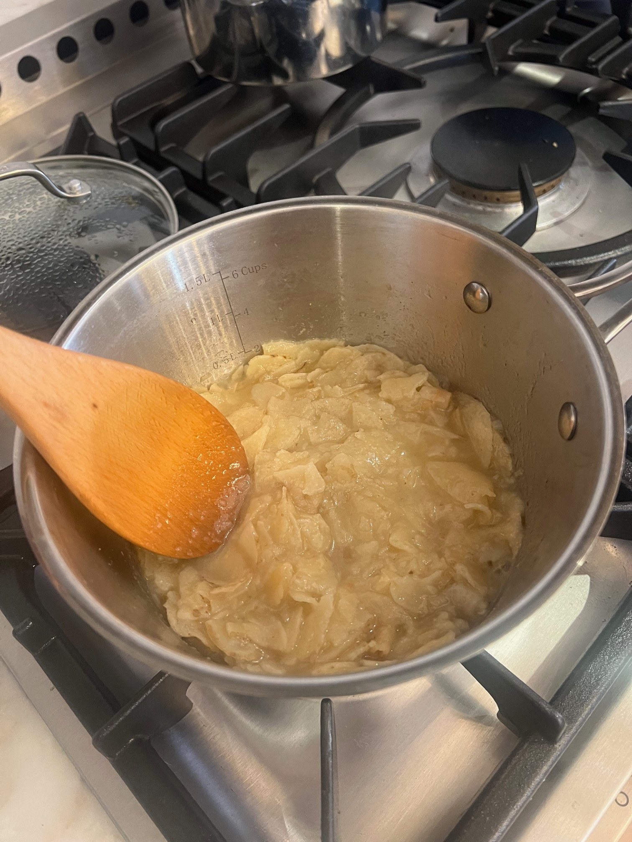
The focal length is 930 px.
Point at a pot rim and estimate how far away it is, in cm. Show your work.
Position in the image: (363, 676)
Endpoints: (60, 588), (620, 411)
Size in pixels = √((620 − 60)² + (588 − 411)²) = 587 px
True size ≈ 20.8 cm
Distance from the camera = focal length × true size ÷ size in pixels = 930 × 20.8 ÷ 587 = 33.0 cm
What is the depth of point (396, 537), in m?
0.430
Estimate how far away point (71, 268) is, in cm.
49.2
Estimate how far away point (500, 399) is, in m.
0.458
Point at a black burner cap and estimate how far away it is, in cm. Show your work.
Position in the image: (502, 148)
Endpoints: (431, 148), (573, 146)
Size in pixels = √((573 − 431)² + (148 − 146)²) = 142 px
True size ≈ 8.0 cm
Distance from the camera = focal length × true size ÷ size in pixels = 930 × 8.0 ÷ 142 = 52.4 cm
